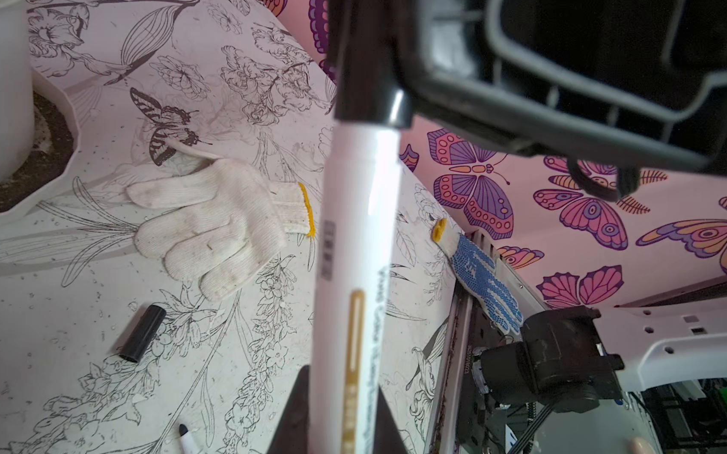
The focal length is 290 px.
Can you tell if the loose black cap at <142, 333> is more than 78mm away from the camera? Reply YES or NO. YES
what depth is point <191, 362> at 204mm
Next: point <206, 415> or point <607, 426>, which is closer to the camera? point <206, 415>
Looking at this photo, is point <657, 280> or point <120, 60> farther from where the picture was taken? point <657, 280>
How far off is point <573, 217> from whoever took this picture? 578mm
